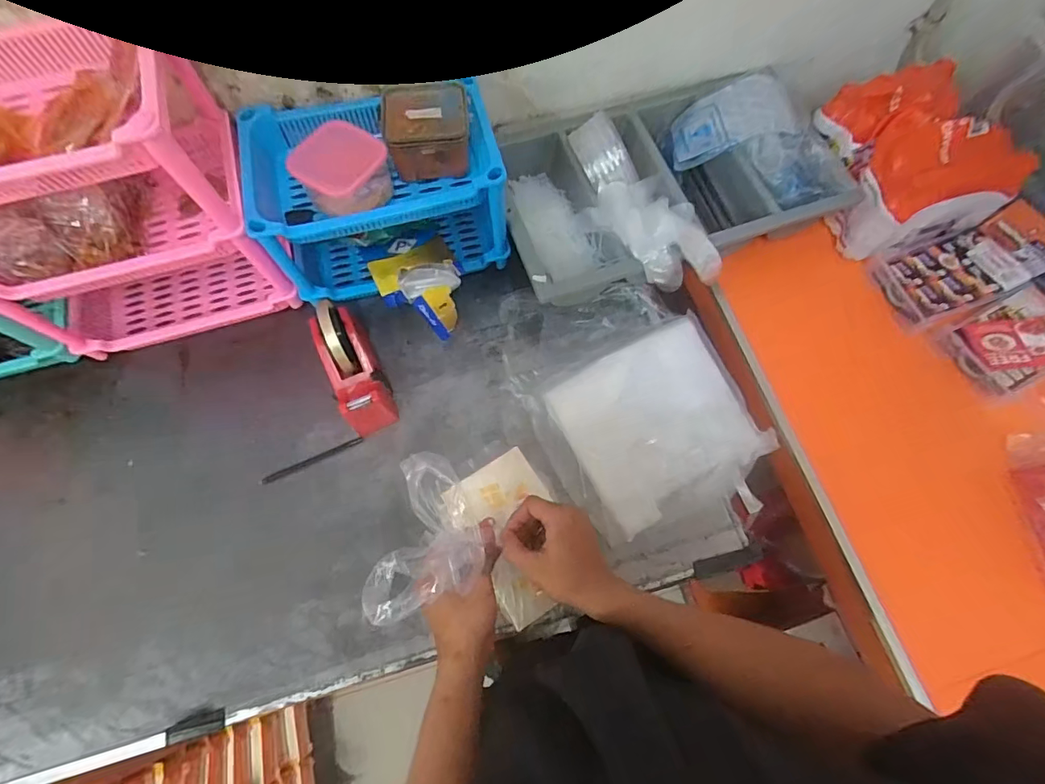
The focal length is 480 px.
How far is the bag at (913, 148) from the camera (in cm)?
71.4
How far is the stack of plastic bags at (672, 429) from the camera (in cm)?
64.3
